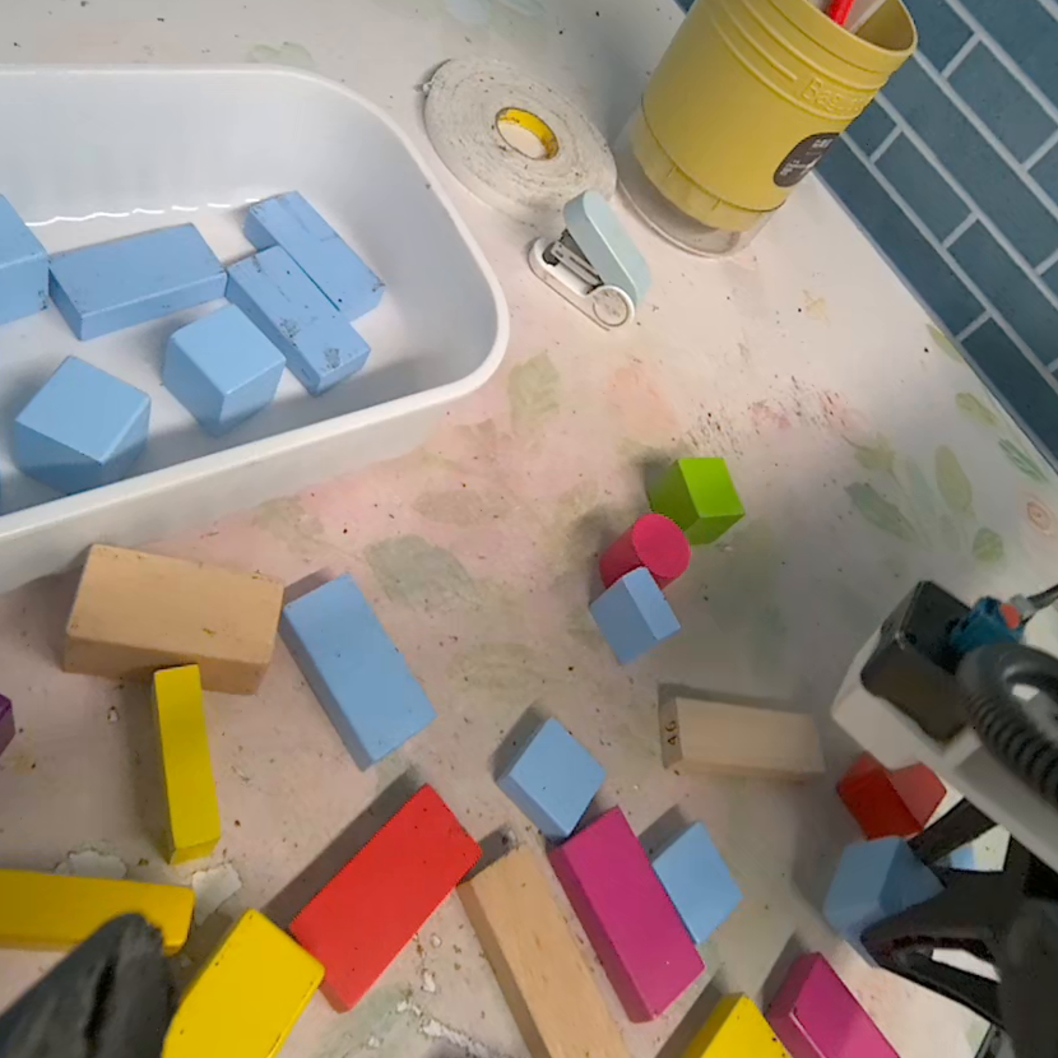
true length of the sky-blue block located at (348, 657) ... 6cm
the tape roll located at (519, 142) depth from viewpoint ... 52cm
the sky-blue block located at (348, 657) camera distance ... 30cm
